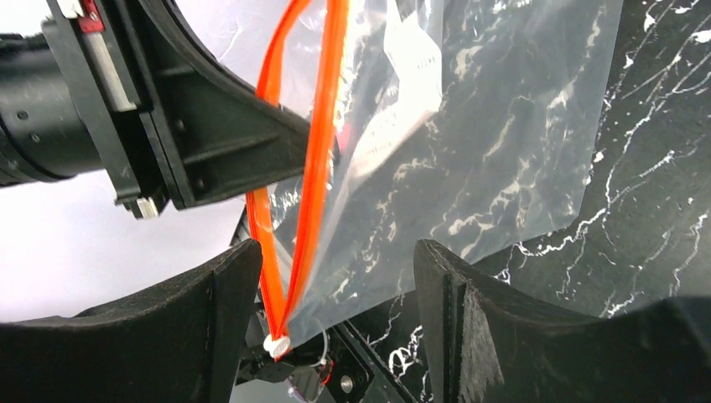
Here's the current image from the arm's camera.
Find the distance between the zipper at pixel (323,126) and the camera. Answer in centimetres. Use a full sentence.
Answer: Relative to the camera, the zipper at pixel (323,126) sits at a depth of 16.9 centimetres.
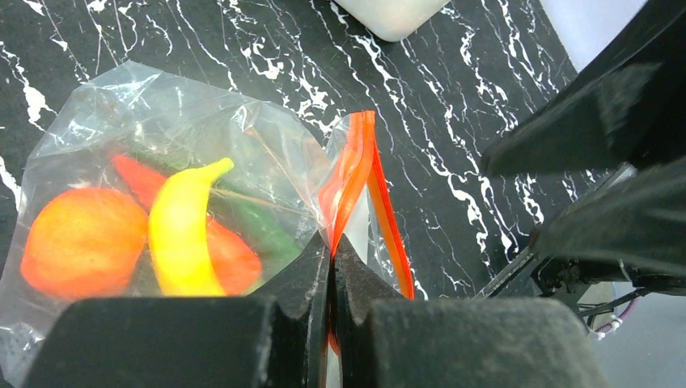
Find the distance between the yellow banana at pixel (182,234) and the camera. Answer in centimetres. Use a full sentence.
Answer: Relative to the camera, the yellow banana at pixel (182,234) sits at a depth of 24.7 centimetres.
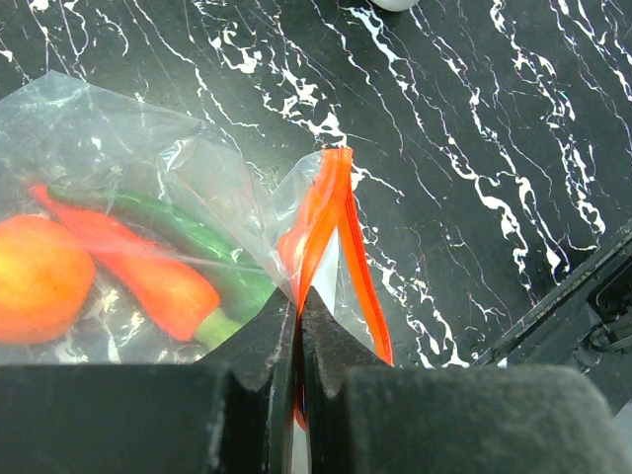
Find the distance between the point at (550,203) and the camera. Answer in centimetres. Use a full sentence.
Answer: Relative to the camera, the point at (550,203) sits at a depth of 43.5 centimetres.
